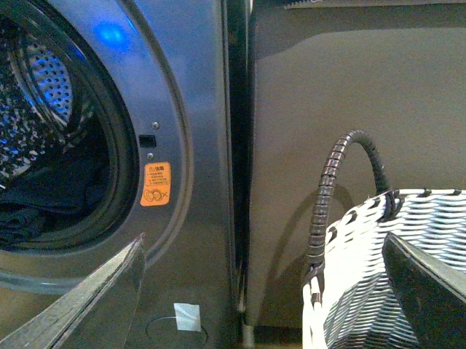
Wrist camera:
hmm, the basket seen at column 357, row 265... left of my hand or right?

right

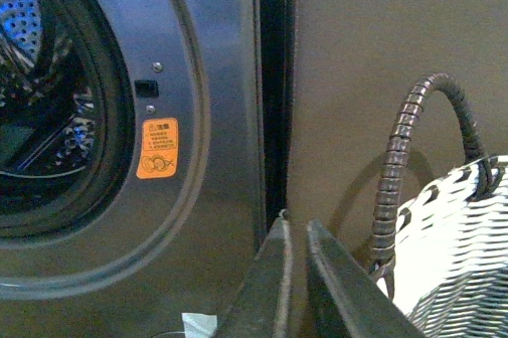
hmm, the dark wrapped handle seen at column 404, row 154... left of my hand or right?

right

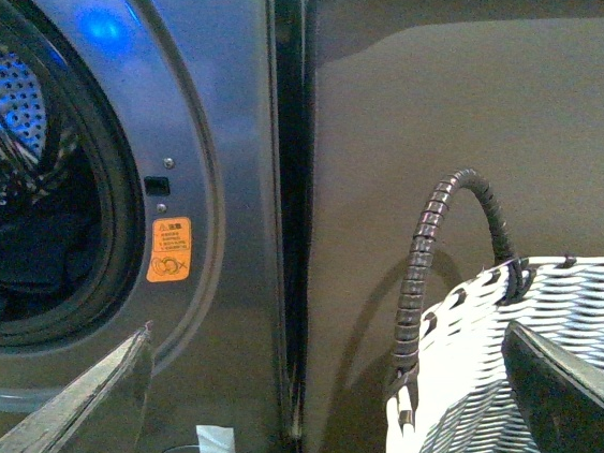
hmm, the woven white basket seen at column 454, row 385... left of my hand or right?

right

